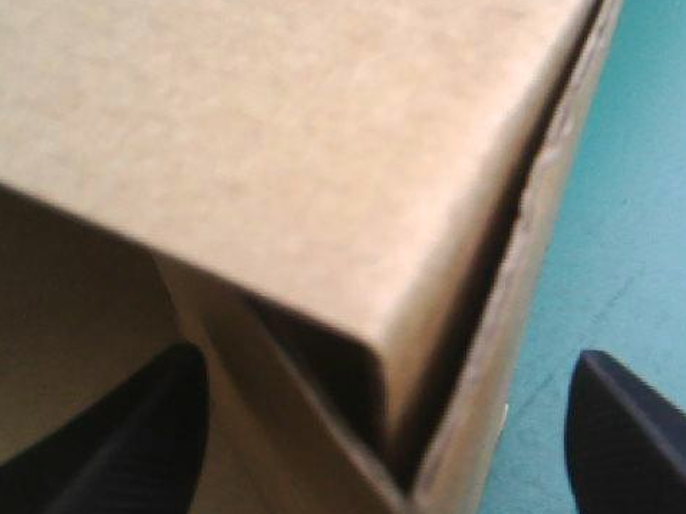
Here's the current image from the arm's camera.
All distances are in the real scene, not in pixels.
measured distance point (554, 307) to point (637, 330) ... 30 mm.
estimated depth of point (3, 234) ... 305 mm.
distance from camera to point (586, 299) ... 265 mm.
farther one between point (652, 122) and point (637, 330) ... Point (652, 122).
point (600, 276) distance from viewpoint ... 270 mm.
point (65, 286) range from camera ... 287 mm.
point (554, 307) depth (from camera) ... 264 mm.
